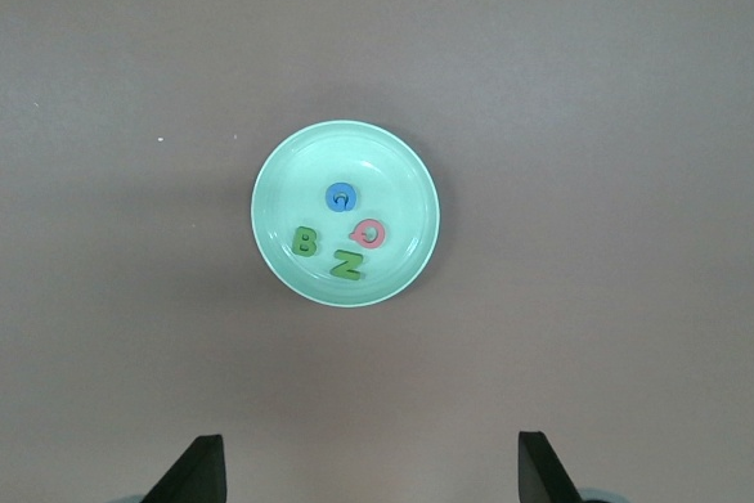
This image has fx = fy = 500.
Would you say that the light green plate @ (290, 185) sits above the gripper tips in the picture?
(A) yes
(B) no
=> A
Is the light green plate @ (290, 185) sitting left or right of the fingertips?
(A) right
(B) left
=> B
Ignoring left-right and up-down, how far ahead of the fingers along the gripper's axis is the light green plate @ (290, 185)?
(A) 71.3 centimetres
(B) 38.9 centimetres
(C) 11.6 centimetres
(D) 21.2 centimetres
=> B
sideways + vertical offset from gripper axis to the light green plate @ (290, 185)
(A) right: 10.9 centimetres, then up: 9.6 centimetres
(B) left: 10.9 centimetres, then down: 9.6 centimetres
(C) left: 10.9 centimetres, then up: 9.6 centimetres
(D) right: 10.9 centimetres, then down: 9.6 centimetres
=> C
